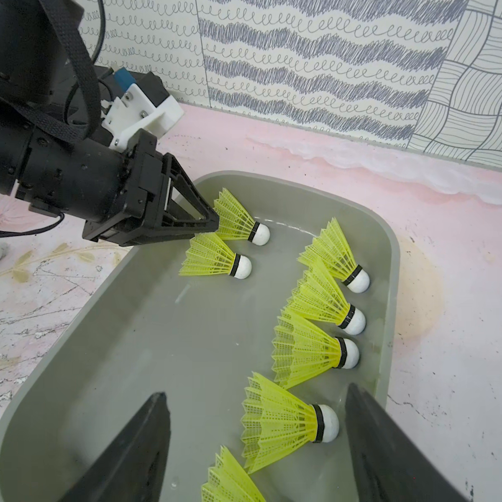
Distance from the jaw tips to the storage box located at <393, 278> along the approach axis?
16.2 centimeters
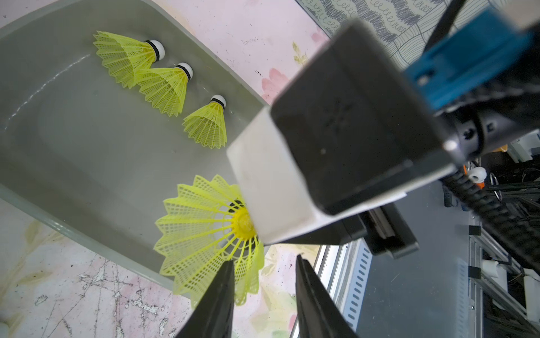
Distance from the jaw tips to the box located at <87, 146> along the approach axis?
16.3 centimeters
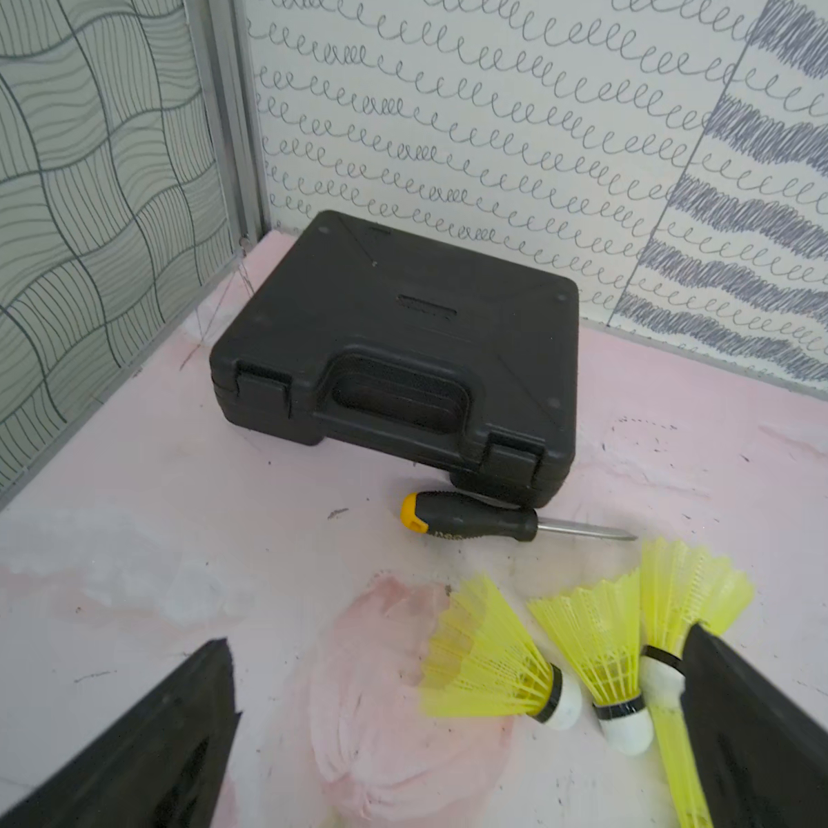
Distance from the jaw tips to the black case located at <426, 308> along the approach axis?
26.3 centimeters
